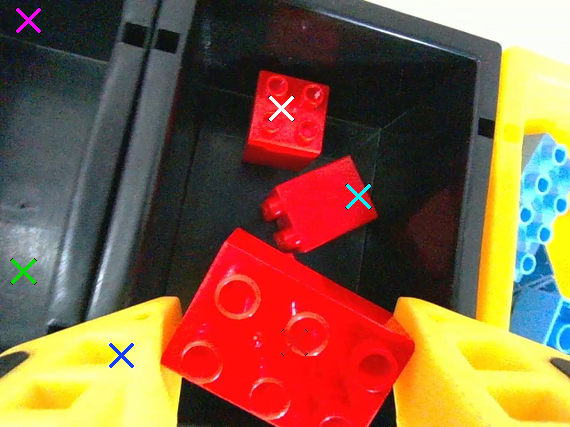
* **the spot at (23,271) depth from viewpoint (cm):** 16.0
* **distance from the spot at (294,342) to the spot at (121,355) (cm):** 3.5
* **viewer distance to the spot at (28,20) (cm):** 15.3
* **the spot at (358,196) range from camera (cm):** 15.9
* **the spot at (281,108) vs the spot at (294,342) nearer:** spot at (294,342)
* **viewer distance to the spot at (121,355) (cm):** 6.5
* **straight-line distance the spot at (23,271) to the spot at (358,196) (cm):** 15.9
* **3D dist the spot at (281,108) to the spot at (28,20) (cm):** 11.9
